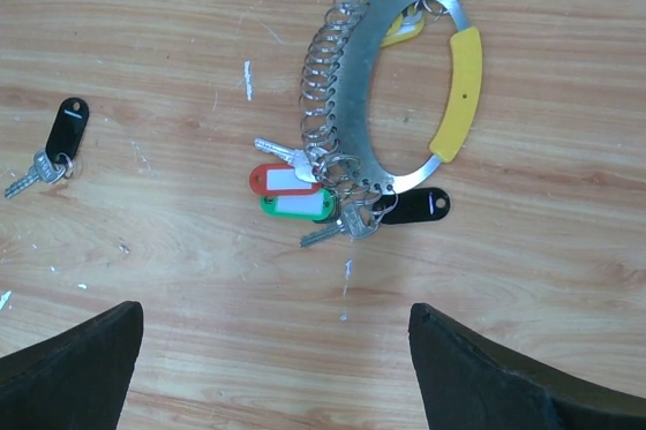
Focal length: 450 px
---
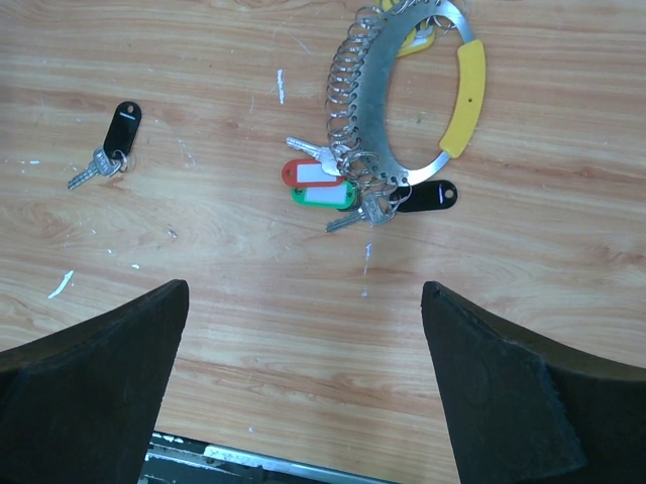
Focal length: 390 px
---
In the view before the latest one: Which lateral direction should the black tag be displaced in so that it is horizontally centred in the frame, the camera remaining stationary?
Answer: Right
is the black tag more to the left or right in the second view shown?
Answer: Left
